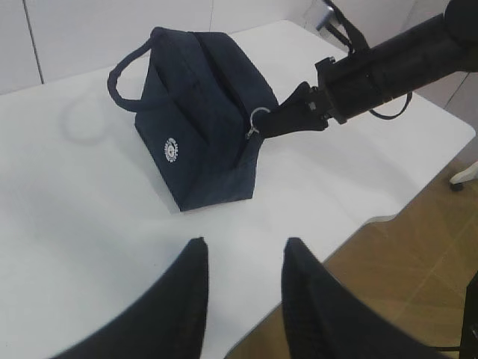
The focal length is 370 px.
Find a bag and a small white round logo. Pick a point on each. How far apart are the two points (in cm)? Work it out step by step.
Bag: at (205, 91), depth ~ 43.5 cm
Small white round logo: at (172, 145), depth ~ 51.6 cm
Gap in the image plane ~ 8.0 cm
Depth gap = 51.6 - 43.5 = 8.1 cm
Total distance = sqrt(gap in the image plane**2 + depth gap**2) = sqrt(8.0**2 + 8.1**2) = 11.4 cm
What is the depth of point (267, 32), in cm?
94.8
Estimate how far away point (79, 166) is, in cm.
55.3
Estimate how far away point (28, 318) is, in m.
0.40
